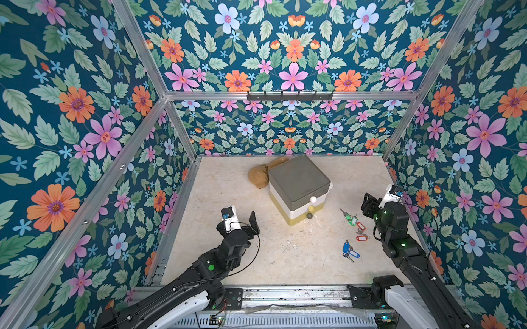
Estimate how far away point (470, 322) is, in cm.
41.7
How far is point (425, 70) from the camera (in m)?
0.881
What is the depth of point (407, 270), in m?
0.528
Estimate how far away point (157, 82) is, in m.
0.890
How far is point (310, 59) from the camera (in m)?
0.840
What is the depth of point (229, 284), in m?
0.800
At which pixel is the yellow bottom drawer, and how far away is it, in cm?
(293, 222), 93.4 cm
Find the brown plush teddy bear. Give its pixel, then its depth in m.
(258, 174), 0.993 m
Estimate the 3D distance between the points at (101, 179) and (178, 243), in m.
0.421
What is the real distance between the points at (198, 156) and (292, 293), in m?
0.929
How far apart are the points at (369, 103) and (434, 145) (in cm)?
34.9
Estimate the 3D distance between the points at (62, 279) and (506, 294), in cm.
126.4
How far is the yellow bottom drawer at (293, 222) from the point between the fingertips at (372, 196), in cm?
35.7
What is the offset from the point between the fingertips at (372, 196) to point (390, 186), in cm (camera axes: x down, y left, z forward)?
-4.6, -1.2, -11.1
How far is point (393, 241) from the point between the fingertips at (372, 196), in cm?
24.3
